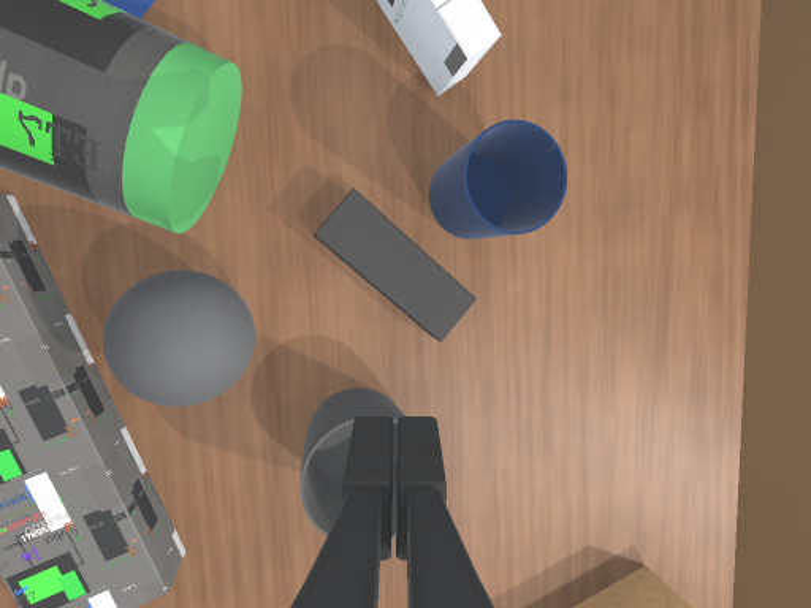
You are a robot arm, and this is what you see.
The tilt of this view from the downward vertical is 13 deg.
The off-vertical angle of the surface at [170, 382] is 63 deg.
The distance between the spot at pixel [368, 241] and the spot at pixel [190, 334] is 0.087 metres.
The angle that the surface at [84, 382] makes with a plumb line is 0 deg.
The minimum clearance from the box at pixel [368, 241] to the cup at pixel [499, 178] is 0.019 metres.
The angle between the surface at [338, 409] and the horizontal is 88 deg.
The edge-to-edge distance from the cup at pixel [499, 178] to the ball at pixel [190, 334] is 0.101 metres.
